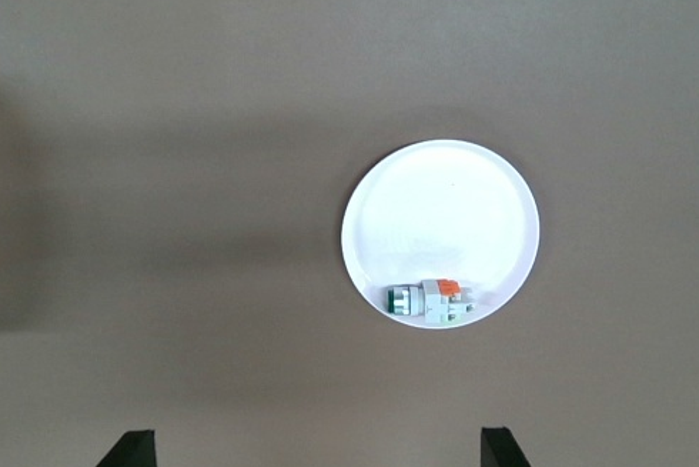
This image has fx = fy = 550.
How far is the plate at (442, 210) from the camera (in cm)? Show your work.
Real size ≈ 18.5 cm
Edge pixels: (341, 234), (538, 234)
Size in pixels = 538 - 341 = 197 px
Distance = focal length · real size / size in pixels = 550 · 18.5 / 197 = 51.6 cm
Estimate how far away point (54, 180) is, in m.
0.521
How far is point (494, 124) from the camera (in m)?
0.504
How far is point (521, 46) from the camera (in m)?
0.483
